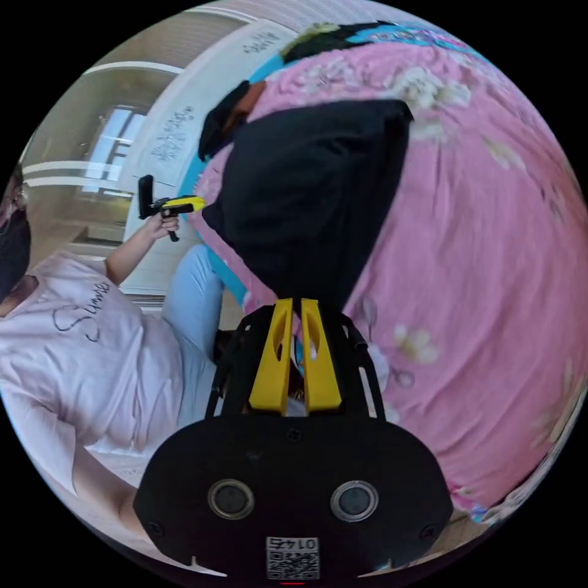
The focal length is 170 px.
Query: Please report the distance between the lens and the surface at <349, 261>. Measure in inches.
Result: 6.1in.
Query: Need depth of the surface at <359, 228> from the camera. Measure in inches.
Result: 5.9in.
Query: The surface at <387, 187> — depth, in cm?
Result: 12.9cm.
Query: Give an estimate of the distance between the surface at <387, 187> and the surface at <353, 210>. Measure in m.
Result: 0.042m.
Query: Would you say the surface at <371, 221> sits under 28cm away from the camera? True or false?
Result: True.
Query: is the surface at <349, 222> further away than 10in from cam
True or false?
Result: False.
